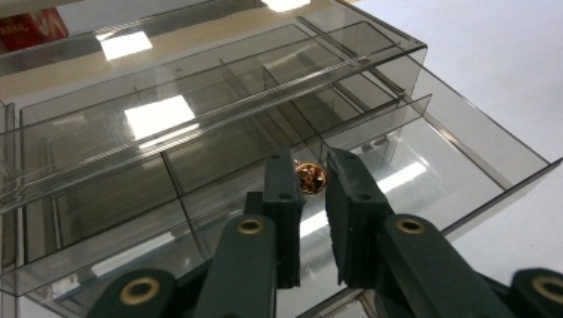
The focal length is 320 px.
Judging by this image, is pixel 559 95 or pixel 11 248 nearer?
pixel 11 248

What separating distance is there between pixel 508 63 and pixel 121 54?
1.260 feet

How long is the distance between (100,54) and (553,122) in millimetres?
375

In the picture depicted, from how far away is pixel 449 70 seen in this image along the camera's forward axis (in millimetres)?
344

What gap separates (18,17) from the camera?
137.2cm

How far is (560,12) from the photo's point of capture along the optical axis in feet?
1.38

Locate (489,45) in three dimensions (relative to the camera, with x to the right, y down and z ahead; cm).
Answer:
(24.6, -13.4, 37.4)

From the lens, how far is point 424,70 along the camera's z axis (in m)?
0.18

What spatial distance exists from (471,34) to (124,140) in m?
0.42

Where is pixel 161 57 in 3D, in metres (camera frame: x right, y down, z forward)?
(-0.083, -0.070, 0.220)

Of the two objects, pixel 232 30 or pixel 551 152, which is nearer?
pixel 232 30

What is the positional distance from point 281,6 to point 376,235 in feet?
0.69

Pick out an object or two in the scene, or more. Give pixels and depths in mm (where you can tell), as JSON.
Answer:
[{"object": "copper coin", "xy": [311, 177]}, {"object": "open drawer", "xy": [482, 143], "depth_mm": 161}]

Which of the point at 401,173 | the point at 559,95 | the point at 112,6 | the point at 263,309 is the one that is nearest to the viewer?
the point at 263,309

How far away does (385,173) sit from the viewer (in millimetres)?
257

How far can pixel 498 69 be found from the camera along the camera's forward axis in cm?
34.3

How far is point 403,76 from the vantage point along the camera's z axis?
0.620 feet

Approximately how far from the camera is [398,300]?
2.53 inches
